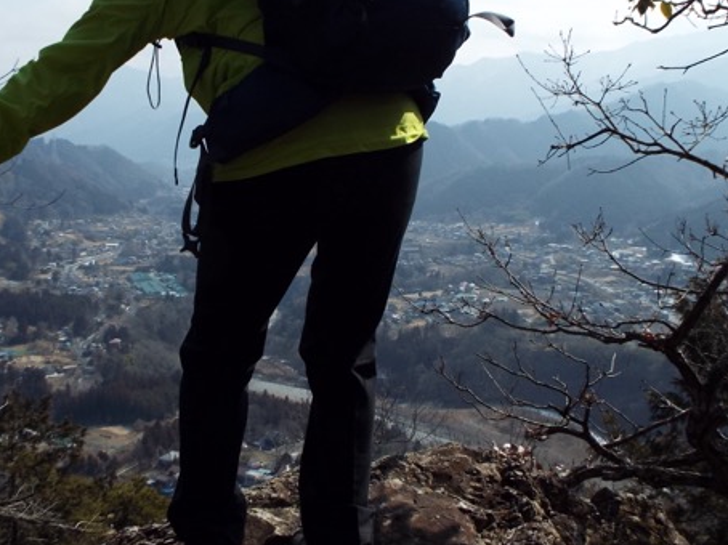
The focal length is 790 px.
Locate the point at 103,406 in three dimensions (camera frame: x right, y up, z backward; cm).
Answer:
(-1291, -658, -3929)

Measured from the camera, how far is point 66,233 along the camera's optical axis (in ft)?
242

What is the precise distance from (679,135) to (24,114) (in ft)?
10.6

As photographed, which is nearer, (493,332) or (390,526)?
(390,526)

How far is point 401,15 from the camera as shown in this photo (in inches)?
67.5

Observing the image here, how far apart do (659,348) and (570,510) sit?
0.69 metres

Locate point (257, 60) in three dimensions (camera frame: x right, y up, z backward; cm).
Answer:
(-25, 49, -178)

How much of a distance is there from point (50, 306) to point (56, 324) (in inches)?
55.2

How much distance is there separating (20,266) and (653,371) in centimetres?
4908

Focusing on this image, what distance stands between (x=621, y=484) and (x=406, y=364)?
91.2 feet

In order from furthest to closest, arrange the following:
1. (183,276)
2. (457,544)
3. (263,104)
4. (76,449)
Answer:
(183,276)
(76,449)
(457,544)
(263,104)

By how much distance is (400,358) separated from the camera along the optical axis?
32865 mm

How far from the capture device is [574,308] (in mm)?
3740

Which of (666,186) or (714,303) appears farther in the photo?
(666,186)

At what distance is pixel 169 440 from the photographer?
34425mm

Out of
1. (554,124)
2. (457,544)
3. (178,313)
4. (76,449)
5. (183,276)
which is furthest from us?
(183,276)

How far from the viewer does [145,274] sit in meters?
64.8

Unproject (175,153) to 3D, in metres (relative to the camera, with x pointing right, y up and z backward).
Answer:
(-0.48, 0.31, -1.98)

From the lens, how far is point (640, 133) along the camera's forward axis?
3.75 meters

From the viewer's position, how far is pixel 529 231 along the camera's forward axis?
49.1 m

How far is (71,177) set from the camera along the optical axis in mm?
76428

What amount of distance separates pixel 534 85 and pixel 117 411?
1482 inches

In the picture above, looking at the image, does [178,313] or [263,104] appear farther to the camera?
[178,313]
